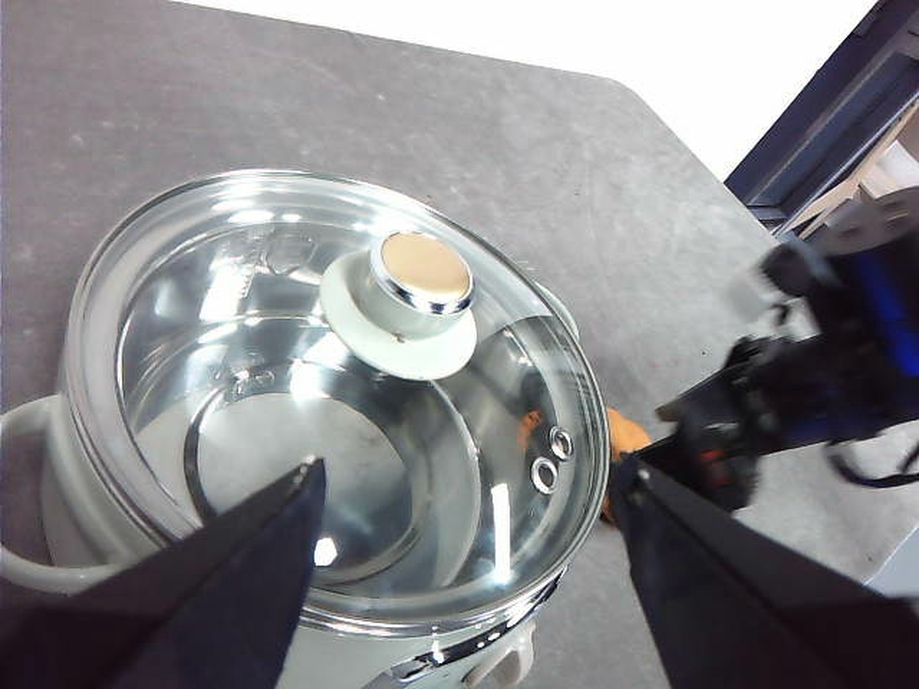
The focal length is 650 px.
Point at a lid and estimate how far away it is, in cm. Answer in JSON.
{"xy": [269, 319], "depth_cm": 36.1}
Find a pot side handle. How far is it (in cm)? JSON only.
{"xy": [26, 419], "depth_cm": 23.0}
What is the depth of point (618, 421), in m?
0.494
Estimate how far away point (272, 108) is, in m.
0.625
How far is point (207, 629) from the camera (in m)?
0.085
